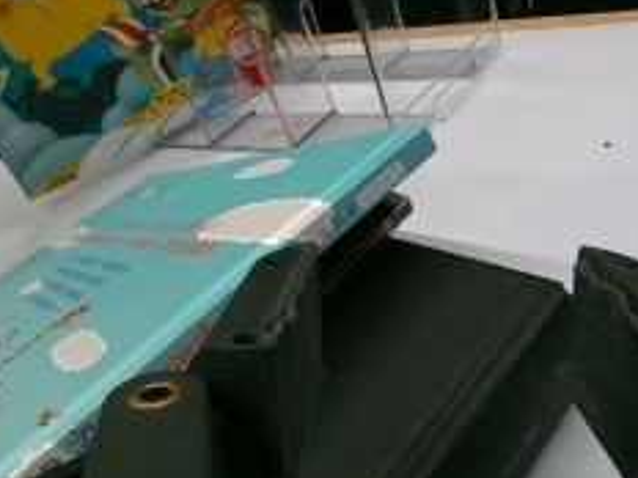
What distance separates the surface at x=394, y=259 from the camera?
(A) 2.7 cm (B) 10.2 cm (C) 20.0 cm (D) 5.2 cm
C
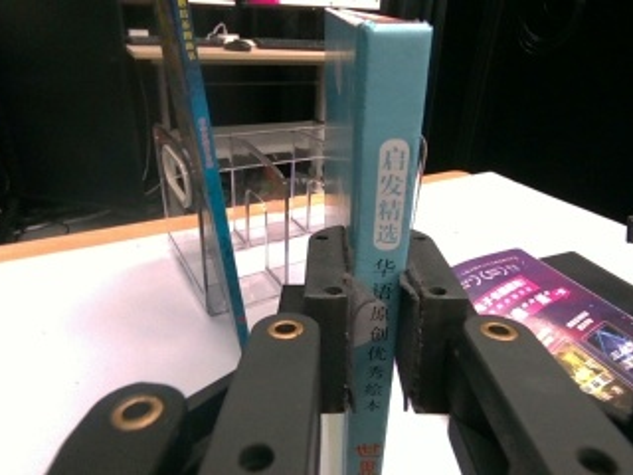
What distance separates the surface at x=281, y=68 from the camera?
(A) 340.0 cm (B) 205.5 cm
B
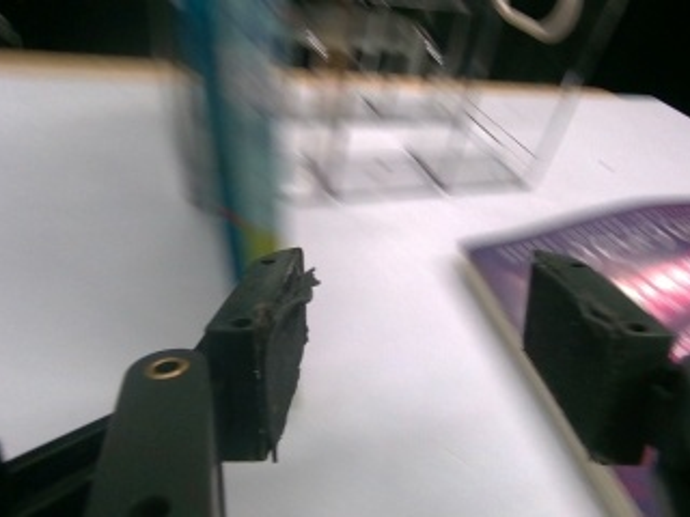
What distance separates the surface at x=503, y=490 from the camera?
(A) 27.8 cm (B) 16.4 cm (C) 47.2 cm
B
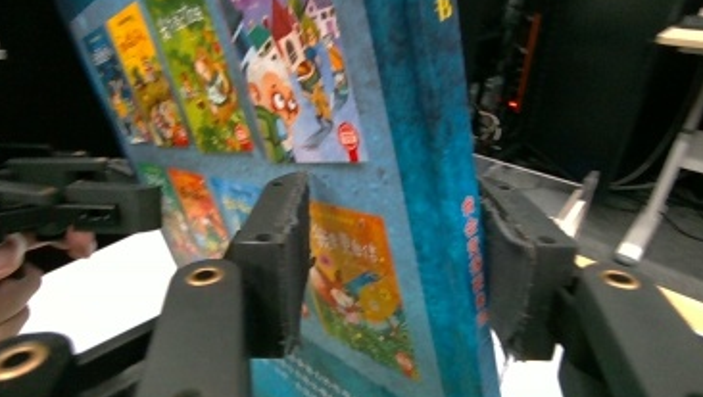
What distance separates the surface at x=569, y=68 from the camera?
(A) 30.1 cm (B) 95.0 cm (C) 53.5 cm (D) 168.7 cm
D
